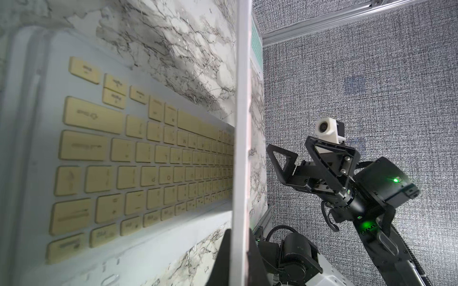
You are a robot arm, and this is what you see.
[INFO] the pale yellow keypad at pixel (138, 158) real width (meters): 0.013
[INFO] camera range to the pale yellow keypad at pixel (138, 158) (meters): 0.116
